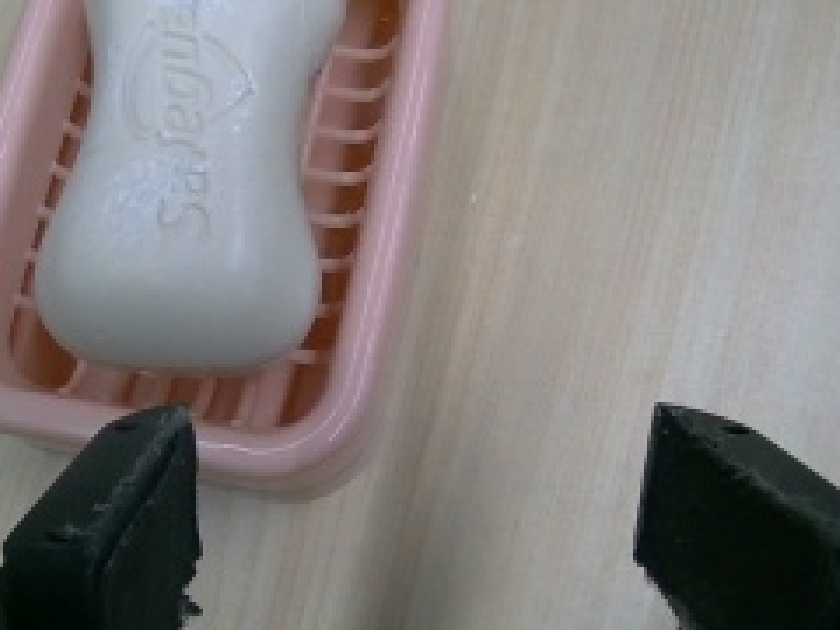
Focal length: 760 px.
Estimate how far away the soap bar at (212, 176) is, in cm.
12.9
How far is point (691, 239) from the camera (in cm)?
16.8
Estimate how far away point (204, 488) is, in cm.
16.3
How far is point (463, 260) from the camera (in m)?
0.170
